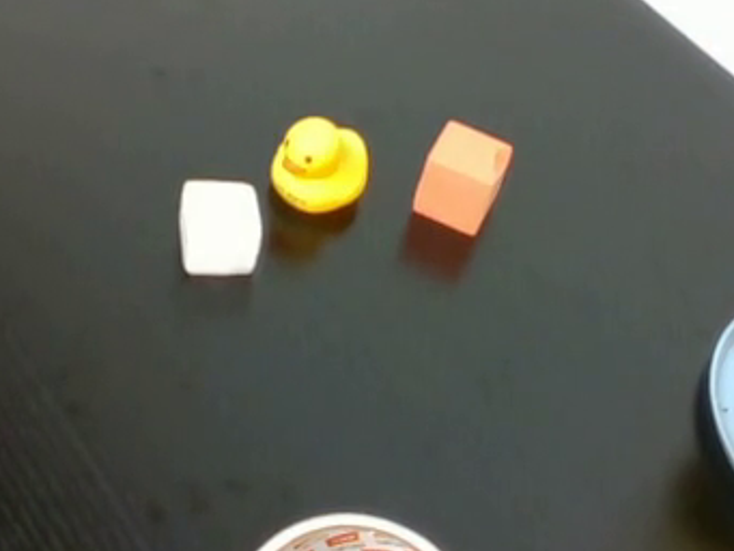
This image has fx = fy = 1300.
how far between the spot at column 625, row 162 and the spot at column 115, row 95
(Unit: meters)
0.268 meters
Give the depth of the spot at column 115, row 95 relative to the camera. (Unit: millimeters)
646 millimeters
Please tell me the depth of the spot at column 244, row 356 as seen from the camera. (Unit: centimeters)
55.0 centimeters
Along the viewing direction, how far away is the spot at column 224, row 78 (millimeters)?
672 millimeters
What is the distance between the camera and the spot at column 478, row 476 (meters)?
0.534 meters
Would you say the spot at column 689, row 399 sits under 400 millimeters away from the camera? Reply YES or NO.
NO
